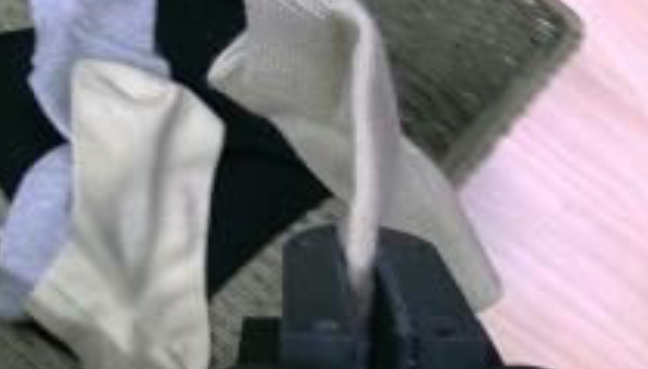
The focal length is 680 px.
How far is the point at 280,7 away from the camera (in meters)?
0.121

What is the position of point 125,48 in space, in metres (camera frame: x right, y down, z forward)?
(-0.102, -0.069, 0.348)

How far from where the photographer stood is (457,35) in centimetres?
31.2

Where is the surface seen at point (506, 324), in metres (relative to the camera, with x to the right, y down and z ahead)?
(0.096, 0.074, 0.354)

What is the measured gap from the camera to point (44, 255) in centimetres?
31.4

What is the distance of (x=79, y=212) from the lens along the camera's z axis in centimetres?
29.3

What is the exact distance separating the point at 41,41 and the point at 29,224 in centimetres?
9.1

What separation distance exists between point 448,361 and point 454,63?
0.275 meters

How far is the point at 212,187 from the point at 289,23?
0.757 feet

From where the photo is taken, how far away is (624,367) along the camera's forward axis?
1.163ft

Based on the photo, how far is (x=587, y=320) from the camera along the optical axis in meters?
0.357

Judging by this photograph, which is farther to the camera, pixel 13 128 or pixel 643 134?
pixel 643 134

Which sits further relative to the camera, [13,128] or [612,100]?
[612,100]

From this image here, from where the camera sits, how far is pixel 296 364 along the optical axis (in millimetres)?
78

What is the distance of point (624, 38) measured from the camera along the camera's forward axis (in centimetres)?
38.3

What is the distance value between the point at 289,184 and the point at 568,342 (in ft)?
0.553

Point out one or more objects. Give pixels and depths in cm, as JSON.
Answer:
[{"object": "sock", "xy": [336, 69], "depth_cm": 12.6}]
